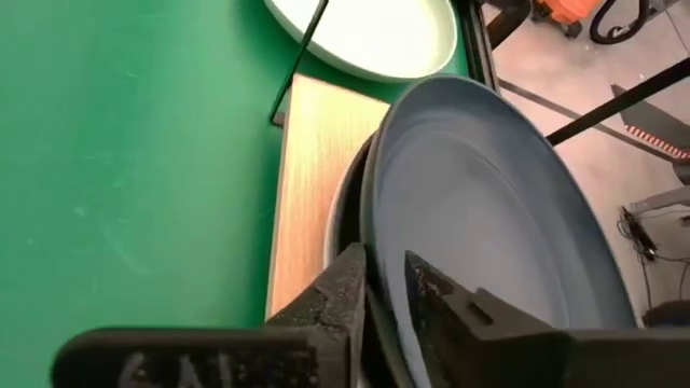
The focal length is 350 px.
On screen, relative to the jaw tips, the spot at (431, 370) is lower.
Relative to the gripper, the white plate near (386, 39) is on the right.
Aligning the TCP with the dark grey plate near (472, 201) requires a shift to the right.
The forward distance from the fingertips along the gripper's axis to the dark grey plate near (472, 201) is 0.085 m.
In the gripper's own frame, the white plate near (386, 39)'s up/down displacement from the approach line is 0.076 m up.
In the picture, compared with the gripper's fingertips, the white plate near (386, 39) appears higher.
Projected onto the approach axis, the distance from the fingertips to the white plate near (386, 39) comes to 0.225 m.
